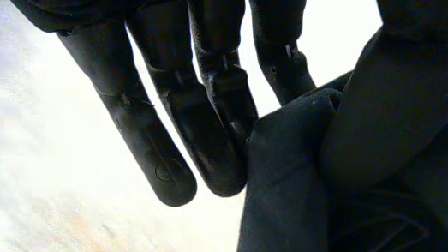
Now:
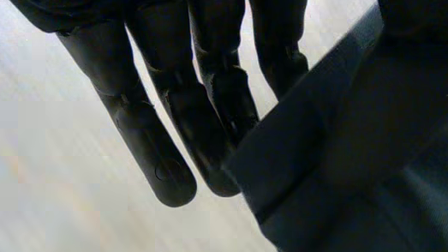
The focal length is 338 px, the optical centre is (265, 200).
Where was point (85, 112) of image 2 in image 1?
[165, 251]
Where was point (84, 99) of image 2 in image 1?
[164, 238]
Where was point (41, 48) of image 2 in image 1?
[128, 198]
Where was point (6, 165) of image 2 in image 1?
out of view
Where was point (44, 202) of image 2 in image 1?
out of view
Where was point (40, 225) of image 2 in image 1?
out of view
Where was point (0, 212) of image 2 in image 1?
out of view
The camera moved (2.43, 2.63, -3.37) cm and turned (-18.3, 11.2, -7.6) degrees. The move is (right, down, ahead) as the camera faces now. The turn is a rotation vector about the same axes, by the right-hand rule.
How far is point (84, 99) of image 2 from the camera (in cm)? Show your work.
Same point in image 1: (164, 238)
Lens distortion: small
Without the rotation = (164, 238) rotated by (18.3, -11.2, 7.6) degrees = (86, 107)
Disparity in y = 107 − 99 = 8 px, too small to triangulate
Depth by eye ≈ 56.8 cm
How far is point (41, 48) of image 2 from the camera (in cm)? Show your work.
Same point in image 1: (128, 198)
Lens distortion: small
Without the rotation = (128, 198) rotated by (18.3, -11.2, 7.6) degrees = (39, 52)
Disparity in y = 52 − 48 = 4 px, too small to triangulate
Depth by eye ≈ 56.4 cm
